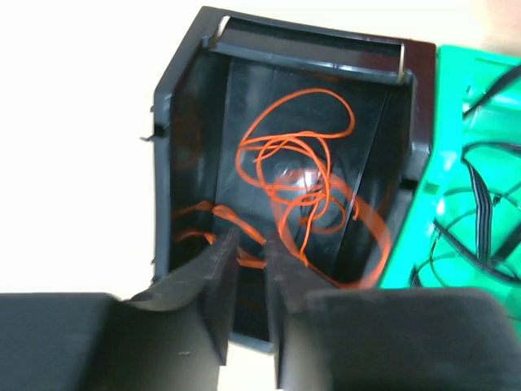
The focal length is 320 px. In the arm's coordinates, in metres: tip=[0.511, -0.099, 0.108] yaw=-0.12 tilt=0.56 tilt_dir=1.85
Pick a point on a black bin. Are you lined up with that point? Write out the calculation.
Black bin: at (248, 69)
Spot straight below the gripper: (282, 182)
Offset right in the image ≈ -0.021 m
Offset up in the image ≈ 0.073 m
Image right, in the arm's axes = (cos(yaw), sin(yaw)) = (cos(-0.12), sin(-0.12)) = (0.993, -0.120)
Image up, in the arm's axes = (-sin(yaw), cos(yaw)) = (0.120, 0.993)
Move = offset right × image right + offset up × image up = -0.021 × (0.993, -0.120) + 0.073 × (0.120, 0.993) = (-0.012, 0.075) m
Target = tip + move = (0.511, -0.099) + (-0.012, 0.075) = (0.499, -0.024) m
Length of the move = √((-0.012)² + 0.075²) = 0.076 m
Lined up (within 0.02 m)? 0.076 ≥ 0.02, so no
